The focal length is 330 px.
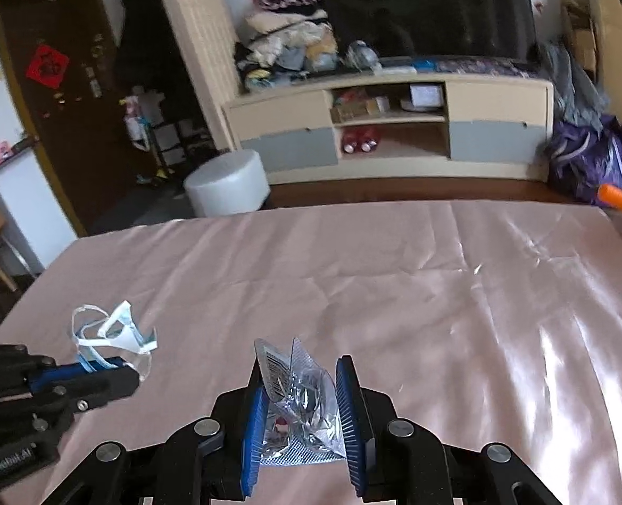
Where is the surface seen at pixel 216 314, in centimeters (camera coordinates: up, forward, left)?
(-6.5, 33.1, 9.9)

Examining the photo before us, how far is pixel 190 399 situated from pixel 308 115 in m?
1.329

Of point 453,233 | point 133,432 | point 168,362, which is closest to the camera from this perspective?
point 133,432

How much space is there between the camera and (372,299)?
305mm

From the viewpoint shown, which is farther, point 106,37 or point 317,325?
point 106,37

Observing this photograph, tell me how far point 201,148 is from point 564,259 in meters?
2.020

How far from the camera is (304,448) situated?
4.70 inches

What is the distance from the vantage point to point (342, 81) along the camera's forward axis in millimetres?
1258

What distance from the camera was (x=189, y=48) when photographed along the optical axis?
1.179m

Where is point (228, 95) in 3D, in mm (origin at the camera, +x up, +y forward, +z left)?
(776, 1443, 392)

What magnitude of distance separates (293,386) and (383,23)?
172.1 cm

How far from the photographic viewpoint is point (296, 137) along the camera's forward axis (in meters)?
1.416

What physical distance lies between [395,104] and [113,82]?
1.912 m

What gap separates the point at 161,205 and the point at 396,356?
72.46 inches

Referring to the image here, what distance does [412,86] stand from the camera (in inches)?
46.83

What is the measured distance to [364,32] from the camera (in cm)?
134.8

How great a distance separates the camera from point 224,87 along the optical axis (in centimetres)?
141.2

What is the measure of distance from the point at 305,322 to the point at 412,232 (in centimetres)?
17.5

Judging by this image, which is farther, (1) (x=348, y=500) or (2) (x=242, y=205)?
(2) (x=242, y=205)

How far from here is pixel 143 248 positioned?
0.497 metres

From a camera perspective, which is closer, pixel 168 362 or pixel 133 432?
pixel 133 432

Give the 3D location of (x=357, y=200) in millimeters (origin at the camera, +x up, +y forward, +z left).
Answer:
(215, 1333, -190)

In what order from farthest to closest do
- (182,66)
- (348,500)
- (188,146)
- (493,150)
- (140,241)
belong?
1. (188,146)
2. (182,66)
3. (493,150)
4. (140,241)
5. (348,500)
